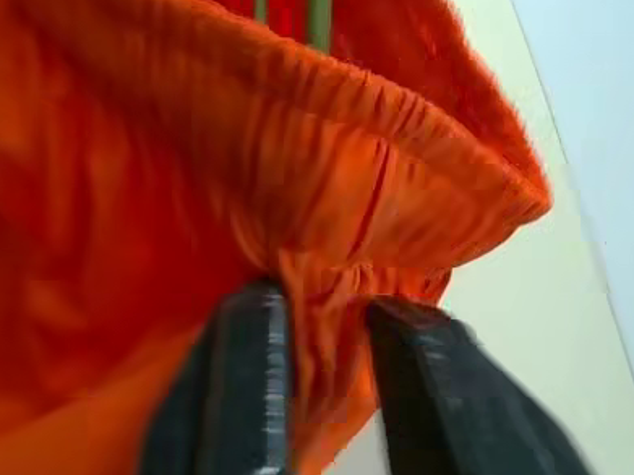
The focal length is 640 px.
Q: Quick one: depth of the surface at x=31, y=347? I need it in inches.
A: Approximately 6.8 in.
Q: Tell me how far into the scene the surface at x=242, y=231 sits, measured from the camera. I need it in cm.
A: 9.8 cm from the camera.
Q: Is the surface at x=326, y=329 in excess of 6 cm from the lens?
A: yes
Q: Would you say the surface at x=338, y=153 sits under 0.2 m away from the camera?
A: yes
